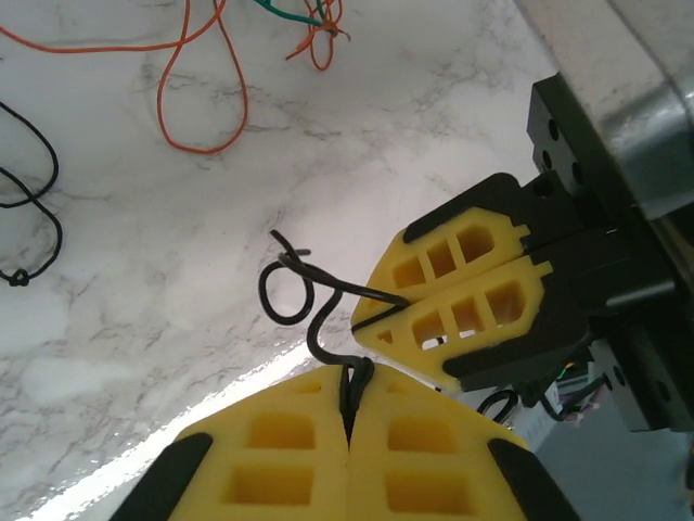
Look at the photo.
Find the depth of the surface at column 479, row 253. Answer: 13.1 cm
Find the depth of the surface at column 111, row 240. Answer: 19.8 cm
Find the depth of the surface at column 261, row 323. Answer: 24.2 cm
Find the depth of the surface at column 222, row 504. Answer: 5.2 cm
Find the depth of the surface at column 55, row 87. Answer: 18.8 cm
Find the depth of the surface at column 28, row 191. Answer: 17.6 cm
